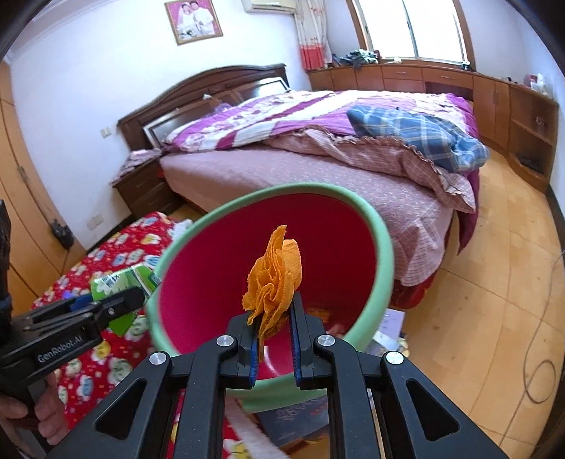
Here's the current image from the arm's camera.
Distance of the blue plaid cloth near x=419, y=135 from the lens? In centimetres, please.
about 37.4 centimetres
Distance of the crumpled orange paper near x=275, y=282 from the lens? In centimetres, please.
about 9.7 centimetres
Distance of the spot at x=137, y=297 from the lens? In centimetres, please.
about 14.5 centimetres
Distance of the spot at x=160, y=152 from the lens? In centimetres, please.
about 157.5 centimetres
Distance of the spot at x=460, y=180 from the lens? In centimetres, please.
about 34.0 centimetres
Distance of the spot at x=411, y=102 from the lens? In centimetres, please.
about 100.4 centimetres
